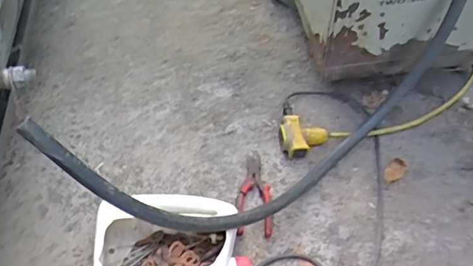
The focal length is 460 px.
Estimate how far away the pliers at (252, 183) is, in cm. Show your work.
Edges: (261, 160), (264, 237)
Actual size parallel to the image plane ≈ 13.6 cm
Size in pixels = √((264 − 261)² + (237 − 160)²) = 77 px
Distance = focal length × actual size / size in pixels = 460 × 13.6 / 77 = 81.2 cm
